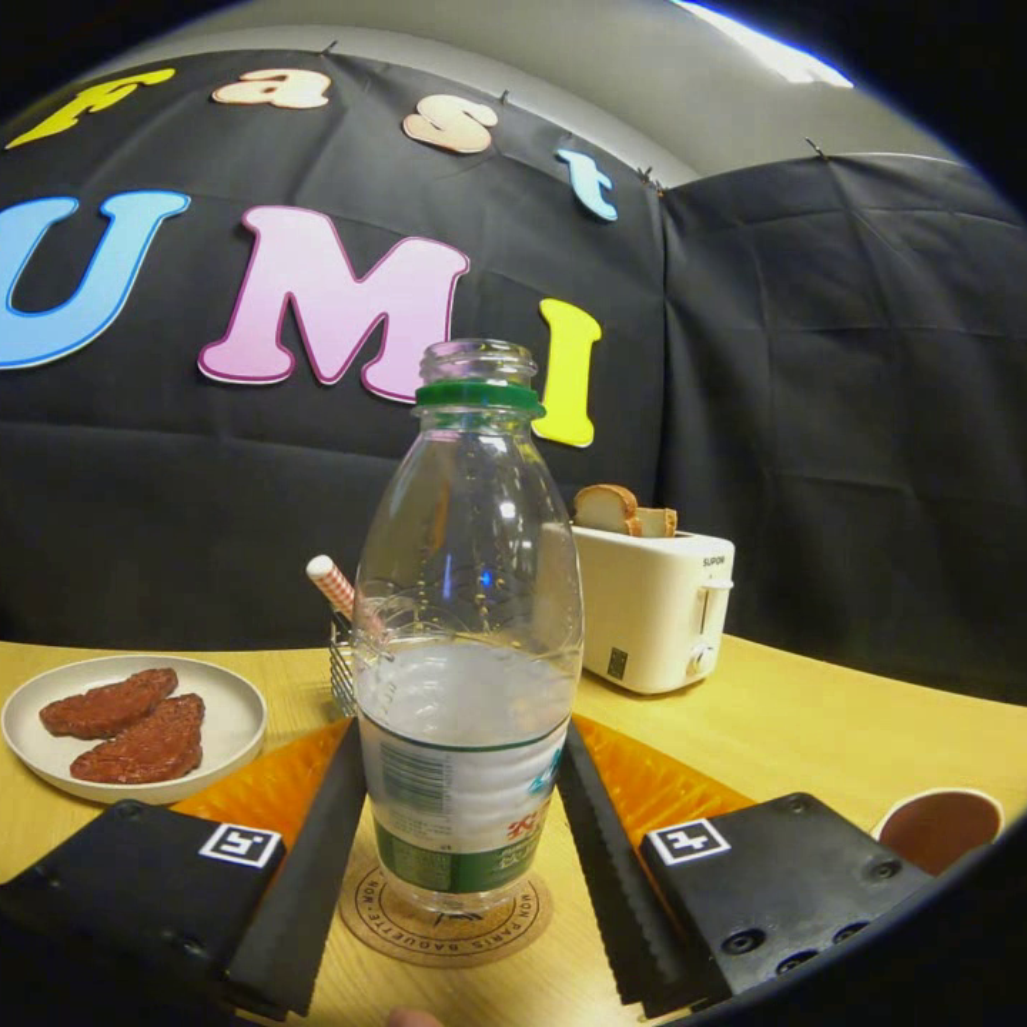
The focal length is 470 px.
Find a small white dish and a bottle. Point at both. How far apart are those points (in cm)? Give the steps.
Small white dish: at (233, 732), depth ~ 25.7 cm
Bottle: at (467, 572), depth ~ 10.3 cm
Gap in the image plane ~ 21.5 cm
Depth gap = 25.7 - 10.3 = 15.4 cm
Distance = sqrt(gap in the image plane**2 + depth gap**2) = sqrt(21.5**2 + 15.4**2) = 26.4 cm
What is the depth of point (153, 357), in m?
0.380
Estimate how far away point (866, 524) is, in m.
0.682
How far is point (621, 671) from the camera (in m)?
0.390
